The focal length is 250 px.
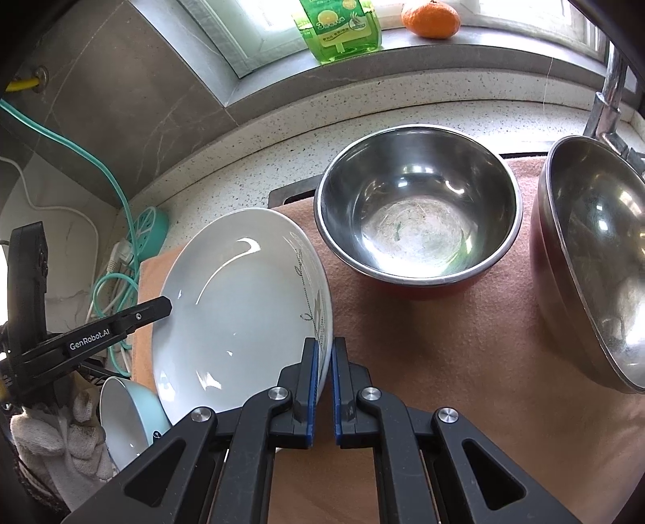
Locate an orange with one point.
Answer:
(431,17)

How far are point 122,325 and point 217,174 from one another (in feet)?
0.96

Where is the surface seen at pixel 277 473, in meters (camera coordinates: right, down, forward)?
(-0.033, 0.139, 0.137)

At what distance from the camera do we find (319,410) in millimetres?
145

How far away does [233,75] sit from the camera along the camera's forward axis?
0.905 ft

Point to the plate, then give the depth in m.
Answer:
(241, 310), 0.178 m

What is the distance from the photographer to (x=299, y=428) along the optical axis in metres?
0.07

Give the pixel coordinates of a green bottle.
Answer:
(343, 28)

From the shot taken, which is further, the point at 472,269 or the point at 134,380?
the point at 134,380

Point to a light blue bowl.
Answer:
[129, 423]

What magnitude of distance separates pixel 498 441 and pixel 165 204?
0.54m

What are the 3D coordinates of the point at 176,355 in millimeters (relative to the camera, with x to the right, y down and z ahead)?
(-127, 65, 181)

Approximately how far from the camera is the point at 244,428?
0.06m

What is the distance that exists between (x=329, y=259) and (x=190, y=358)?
5.55 inches

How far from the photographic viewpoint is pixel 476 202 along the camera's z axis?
125mm

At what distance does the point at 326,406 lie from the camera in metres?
0.14

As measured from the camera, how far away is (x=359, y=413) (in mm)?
73

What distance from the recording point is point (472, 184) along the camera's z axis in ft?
0.41

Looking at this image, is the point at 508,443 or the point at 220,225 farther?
the point at 220,225

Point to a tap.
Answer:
(608,96)

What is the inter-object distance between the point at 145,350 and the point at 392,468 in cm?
28.2

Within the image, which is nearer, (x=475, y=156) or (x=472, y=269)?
(x=472, y=269)
